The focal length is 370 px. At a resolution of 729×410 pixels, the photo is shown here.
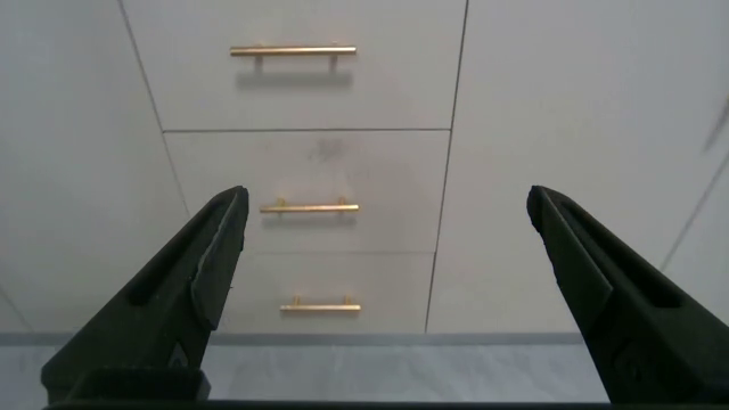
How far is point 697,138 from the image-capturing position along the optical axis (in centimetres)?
54.3

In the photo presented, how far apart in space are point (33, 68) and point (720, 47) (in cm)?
87.3

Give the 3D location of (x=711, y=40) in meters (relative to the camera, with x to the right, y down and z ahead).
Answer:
(0.441, -0.209, 0.463)

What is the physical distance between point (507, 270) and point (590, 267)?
65.5cm

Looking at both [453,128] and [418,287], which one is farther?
[418,287]

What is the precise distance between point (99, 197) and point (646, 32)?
2.651 ft

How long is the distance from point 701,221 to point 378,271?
56.5 cm

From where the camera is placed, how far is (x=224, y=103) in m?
0.49

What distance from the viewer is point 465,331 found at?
0.83 meters

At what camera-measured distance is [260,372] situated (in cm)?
77.9

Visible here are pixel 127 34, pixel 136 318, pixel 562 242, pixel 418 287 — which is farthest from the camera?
pixel 418 287

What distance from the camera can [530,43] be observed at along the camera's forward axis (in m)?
0.46

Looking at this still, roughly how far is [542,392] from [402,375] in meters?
0.28

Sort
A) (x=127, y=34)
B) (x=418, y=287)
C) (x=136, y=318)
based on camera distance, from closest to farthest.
(x=136, y=318) → (x=127, y=34) → (x=418, y=287)

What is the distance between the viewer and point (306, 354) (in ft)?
2.65

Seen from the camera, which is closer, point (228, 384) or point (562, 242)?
point (562, 242)

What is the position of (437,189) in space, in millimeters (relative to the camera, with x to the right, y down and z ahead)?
(119, -25, 583)

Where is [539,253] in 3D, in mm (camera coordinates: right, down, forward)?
(321, 86, 670)

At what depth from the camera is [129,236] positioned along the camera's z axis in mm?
637

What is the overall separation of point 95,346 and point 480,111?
1.690ft

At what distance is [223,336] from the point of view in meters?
0.83

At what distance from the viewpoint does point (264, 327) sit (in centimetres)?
81.1

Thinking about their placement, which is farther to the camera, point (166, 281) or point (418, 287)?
point (418, 287)
